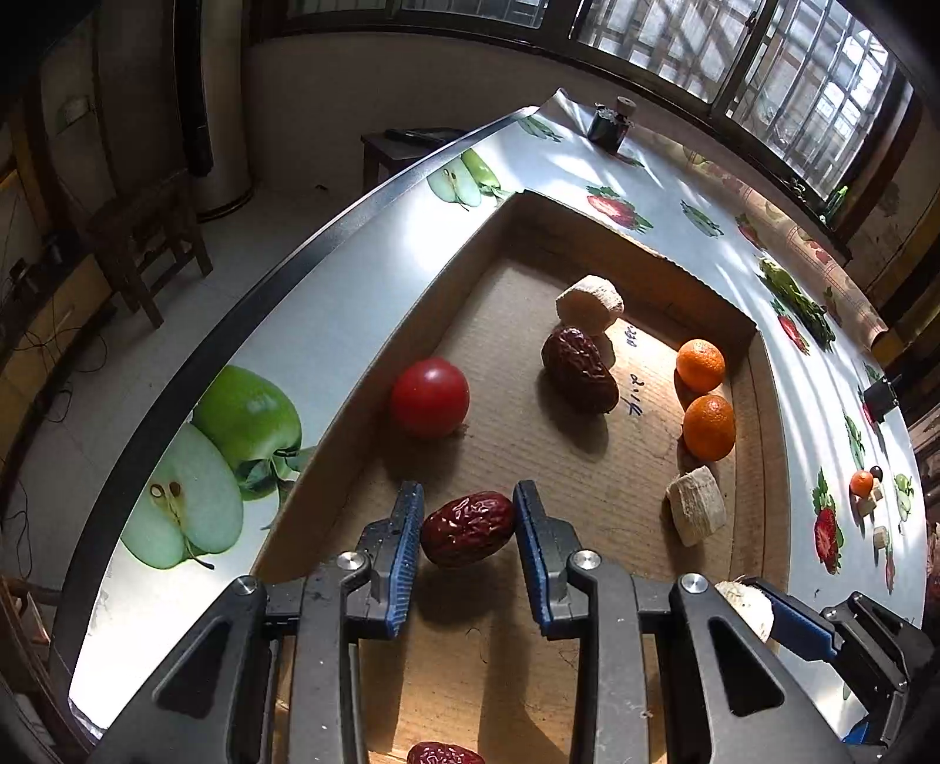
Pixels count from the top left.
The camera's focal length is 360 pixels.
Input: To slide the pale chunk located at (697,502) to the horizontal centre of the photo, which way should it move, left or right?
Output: left
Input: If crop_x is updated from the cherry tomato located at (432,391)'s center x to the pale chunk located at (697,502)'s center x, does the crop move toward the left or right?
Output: right
